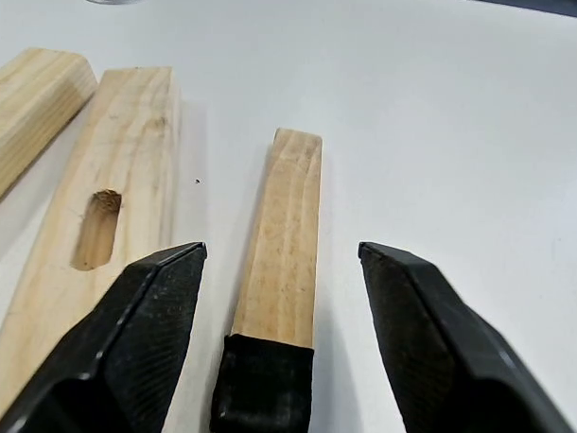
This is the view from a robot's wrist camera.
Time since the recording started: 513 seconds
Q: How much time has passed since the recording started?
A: 513 seconds have passed since the recording started.
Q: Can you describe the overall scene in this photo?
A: Several pale wooden pieces lie on a smooth white surface. One bar with a black end is near the middle, between two black gripper fingers, while a piece with a slot cut in it and another wooden piece are on the left.
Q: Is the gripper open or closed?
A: Open
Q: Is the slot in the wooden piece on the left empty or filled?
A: Empty
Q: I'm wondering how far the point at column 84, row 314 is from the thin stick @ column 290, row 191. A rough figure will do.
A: Looks like 3 inches.
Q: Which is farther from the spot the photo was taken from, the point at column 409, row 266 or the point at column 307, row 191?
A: The point at column 307, row 191 is the farther one.
